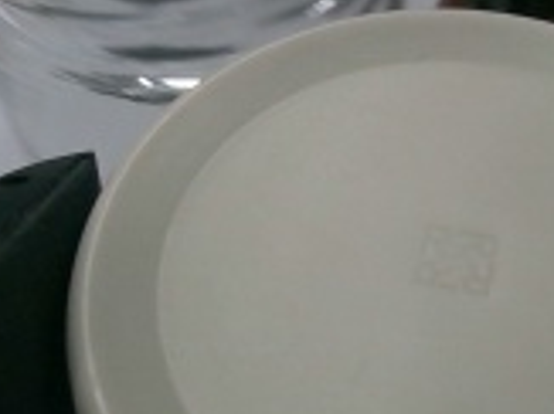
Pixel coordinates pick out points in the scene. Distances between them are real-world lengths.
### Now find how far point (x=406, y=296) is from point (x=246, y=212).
2.1 centimetres

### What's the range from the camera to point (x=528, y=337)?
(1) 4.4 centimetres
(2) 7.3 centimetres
2

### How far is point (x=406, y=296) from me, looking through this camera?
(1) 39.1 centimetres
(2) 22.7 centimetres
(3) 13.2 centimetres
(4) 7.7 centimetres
4

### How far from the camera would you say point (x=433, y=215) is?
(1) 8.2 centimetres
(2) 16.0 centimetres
1

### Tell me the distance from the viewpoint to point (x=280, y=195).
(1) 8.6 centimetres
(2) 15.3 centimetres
1

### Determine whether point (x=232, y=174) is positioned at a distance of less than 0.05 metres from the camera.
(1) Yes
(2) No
2

